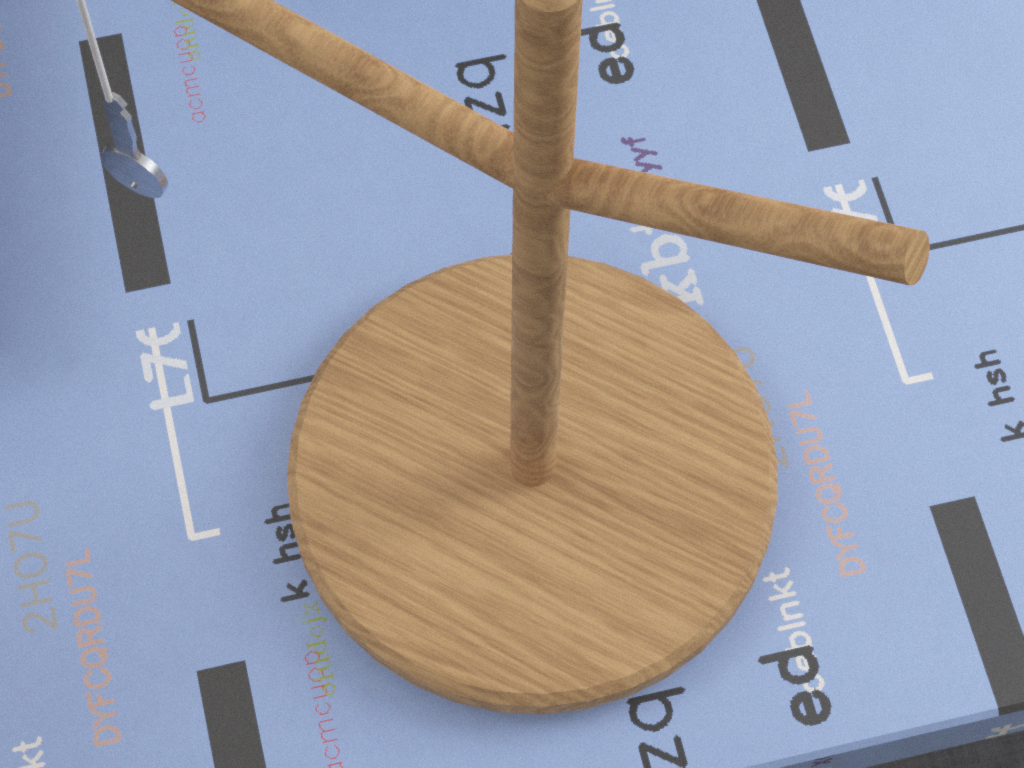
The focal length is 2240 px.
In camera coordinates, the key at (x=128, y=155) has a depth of 64.8 centimetres.
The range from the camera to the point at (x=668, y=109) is 76.7 centimetres.
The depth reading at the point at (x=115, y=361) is 72.6 centimetres.
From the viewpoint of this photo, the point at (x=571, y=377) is 70.9 centimetres away.
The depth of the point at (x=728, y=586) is 67.9 centimetres.
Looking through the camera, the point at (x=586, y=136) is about 76.2 centimetres away.
